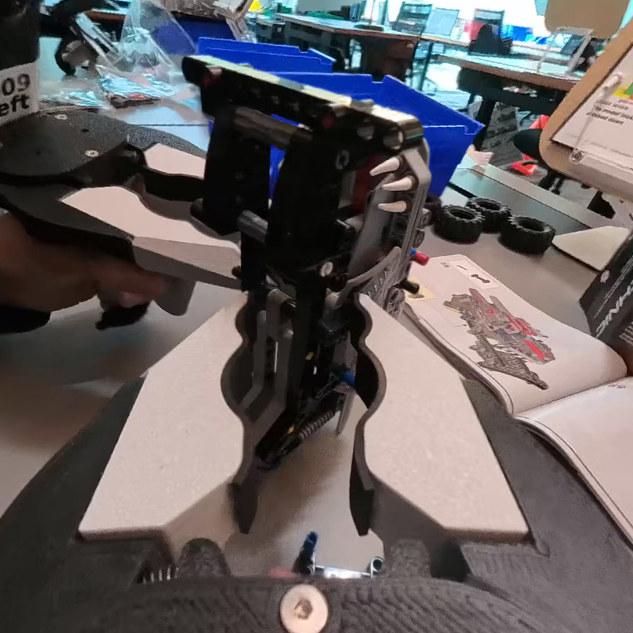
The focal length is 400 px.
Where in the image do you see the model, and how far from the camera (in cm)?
(307, 190), 11.0 cm

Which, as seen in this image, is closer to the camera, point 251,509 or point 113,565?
point 113,565

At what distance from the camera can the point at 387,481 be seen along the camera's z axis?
69mm

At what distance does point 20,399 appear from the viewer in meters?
0.228

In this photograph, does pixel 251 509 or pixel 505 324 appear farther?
pixel 505 324

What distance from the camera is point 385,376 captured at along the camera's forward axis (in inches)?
3.70

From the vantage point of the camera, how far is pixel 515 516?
0.210 feet

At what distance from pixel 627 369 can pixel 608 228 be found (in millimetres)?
333

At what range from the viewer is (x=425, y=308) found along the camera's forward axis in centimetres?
35.4

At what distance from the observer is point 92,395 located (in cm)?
23.9

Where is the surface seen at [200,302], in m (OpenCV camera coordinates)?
(-0.096, -0.010, 0.325)

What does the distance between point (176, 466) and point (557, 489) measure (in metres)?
0.066

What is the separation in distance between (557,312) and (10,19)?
43.0 cm

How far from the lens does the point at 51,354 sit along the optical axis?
0.261m

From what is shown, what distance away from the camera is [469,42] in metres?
4.280

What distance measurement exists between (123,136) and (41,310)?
0.117m

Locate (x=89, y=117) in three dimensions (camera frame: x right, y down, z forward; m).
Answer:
(-0.125, -0.108, 0.221)

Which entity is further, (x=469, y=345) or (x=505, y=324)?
(x=505, y=324)
